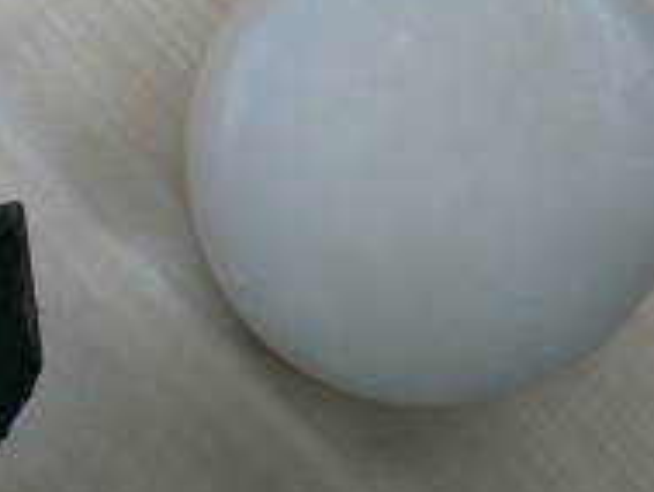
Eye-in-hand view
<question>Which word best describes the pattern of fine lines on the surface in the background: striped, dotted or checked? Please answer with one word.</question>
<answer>Striped</answer>
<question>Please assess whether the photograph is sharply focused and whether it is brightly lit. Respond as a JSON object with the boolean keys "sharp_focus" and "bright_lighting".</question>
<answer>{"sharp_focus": false, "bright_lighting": false}</answer>
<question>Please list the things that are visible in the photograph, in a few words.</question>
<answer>Rounded white object, black gripper tip, pale surface</answer>
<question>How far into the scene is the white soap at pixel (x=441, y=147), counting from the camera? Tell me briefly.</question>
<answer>From the lens, the white soap at pixel (x=441, y=147) is about 91 millimetres away.</answer>
